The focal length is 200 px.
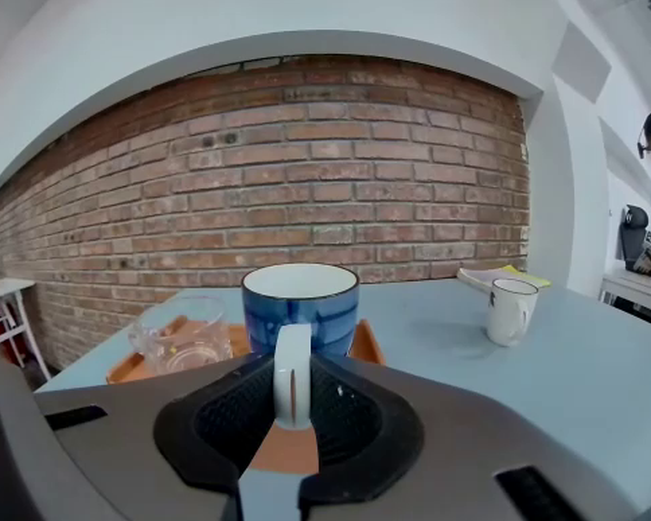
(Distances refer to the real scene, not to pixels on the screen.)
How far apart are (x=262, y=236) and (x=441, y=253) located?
535 millimetres

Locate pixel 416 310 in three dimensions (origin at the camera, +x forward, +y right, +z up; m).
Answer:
(0.427, 0.196, -0.106)

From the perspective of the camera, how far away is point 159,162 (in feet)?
1.503

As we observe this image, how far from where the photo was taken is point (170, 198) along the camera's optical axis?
48.7 cm

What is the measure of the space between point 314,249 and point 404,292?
0.264 m

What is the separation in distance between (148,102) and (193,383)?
835 mm

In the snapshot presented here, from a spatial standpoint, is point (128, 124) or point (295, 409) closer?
point (295, 409)

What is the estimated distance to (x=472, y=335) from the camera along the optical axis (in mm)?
316

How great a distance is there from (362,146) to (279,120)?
9.42 inches

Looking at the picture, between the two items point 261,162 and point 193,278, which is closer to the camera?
point 261,162

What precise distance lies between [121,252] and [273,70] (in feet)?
2.555

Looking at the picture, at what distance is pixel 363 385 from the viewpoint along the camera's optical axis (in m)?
0.075

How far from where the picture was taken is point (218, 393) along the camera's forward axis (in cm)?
6.1

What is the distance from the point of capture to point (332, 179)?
1.733ft

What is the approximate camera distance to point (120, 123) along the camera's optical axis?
1.315ft

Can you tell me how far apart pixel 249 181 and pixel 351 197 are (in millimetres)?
283

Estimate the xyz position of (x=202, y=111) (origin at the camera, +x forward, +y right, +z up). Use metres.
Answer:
(0.443, -0.345, 0.443)

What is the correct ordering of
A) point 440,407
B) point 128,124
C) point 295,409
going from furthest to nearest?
point 128,124 > point 295,409 > point 440,407

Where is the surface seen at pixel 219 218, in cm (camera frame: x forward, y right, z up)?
(51.7, -29.5, 11.8)

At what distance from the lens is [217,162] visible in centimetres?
48.4

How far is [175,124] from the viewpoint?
440mm

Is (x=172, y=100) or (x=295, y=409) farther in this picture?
(x=172, y=100)

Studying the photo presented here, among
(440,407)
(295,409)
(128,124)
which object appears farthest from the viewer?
(128,124)
